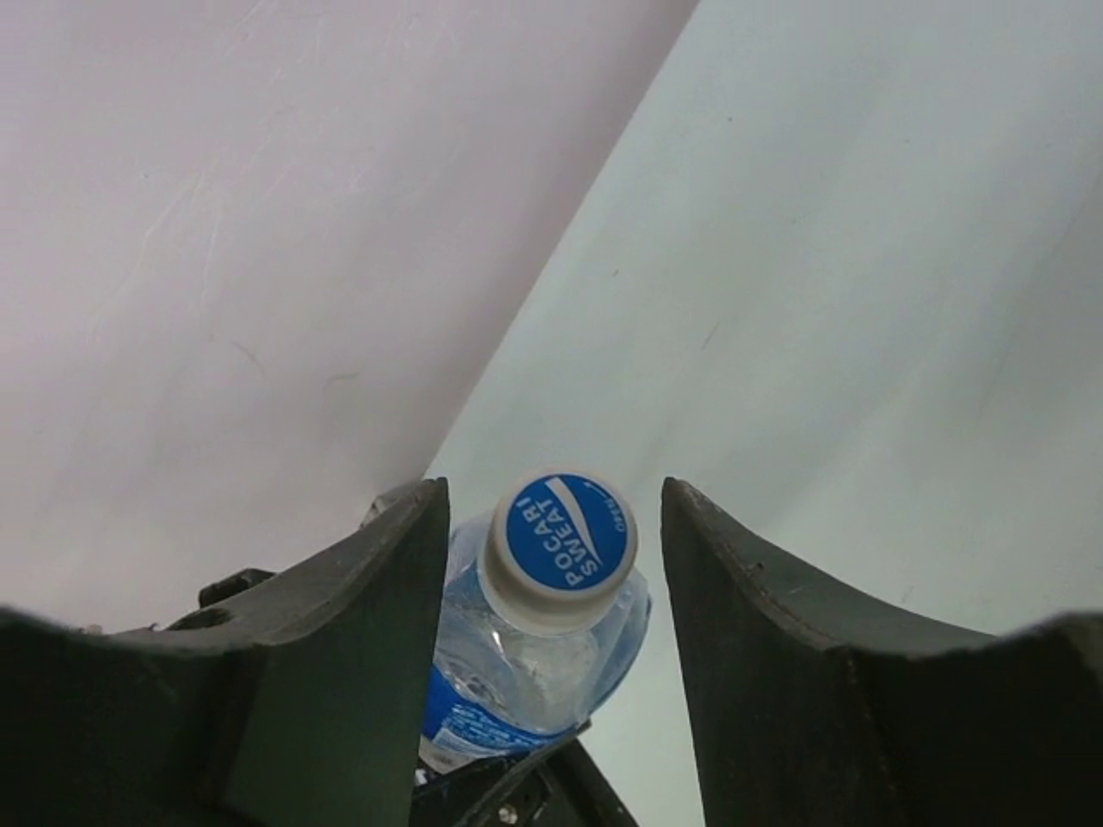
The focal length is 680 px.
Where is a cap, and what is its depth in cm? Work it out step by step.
Location: (557, 559)
Edge pixels: (515, 624), (597, 478)
Size in pixels = sqrt((597 - 515)**2 + (624 - 478)**2) = 167 px
Physical size ~ 4.0 cm
Depth = focal length * physical size / size in pixels = 680 * 4.0 / 167 = 16.3 cm
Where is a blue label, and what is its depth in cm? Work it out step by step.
Location: (564, 524)
Edge pixels: (523, 489), (609, 574)
Size in pixels = sqrt((609 - 523)**2 + (574 - 489)**2) = 121 px
Physical size ~ 2.7 cm
Depth = focal length * physical size / size in pixels = 680 * 2.7 / 121 = 15.2 cm
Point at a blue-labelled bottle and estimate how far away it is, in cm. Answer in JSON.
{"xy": [545, 610], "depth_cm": 15.5}
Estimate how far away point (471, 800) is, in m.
0.22
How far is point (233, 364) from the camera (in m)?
0.66
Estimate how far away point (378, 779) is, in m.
0.09
